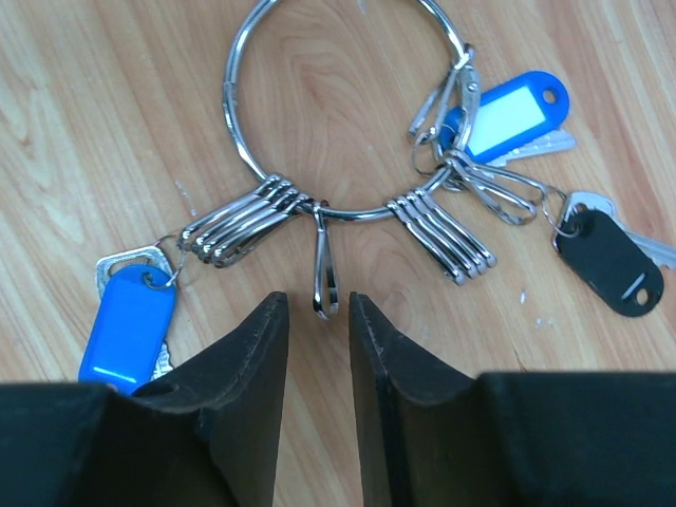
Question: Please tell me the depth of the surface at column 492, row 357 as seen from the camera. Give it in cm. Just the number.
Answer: 16.4

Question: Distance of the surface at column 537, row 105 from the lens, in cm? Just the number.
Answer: 15.9

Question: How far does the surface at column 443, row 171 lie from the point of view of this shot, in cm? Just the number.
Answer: 15.3

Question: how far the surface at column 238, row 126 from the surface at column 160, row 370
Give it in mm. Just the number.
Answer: 83

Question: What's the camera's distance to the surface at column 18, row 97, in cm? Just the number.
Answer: 13.7

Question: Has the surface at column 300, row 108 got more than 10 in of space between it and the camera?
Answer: Nope.

